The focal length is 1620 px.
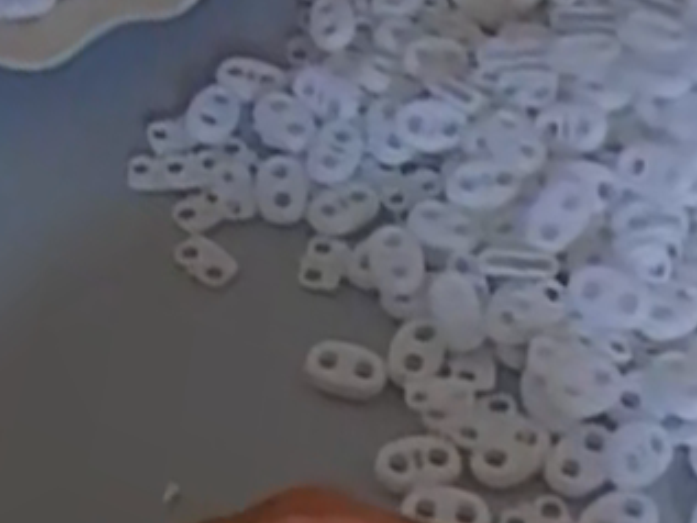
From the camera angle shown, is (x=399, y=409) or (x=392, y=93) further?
(x=392, y=93)

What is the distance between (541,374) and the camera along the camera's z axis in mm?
429

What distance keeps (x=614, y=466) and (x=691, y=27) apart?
0.445ft

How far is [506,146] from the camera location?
469 mm

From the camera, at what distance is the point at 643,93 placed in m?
0.471

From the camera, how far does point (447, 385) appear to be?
1.426ft

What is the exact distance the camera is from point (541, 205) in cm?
45.6

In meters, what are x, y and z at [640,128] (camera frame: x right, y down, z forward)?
(0.085, -0.039, 0.474)

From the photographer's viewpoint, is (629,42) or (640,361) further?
(629,42)

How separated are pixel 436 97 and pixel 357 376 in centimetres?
9.3

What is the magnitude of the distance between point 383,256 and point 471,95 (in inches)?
2.44

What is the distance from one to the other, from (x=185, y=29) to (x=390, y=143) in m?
0.079

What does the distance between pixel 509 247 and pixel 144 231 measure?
10.8 centimetres

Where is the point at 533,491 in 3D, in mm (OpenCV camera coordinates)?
(47, 58, 420)

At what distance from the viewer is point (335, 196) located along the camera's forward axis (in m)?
0.477

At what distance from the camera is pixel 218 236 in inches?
18.46

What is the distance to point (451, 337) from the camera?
0.441m

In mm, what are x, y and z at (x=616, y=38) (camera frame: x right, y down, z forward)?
(79, -66, 478)

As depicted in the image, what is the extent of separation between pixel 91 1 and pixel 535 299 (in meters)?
0.177

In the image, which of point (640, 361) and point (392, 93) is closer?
point (640, 361)

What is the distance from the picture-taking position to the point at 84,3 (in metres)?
0.514
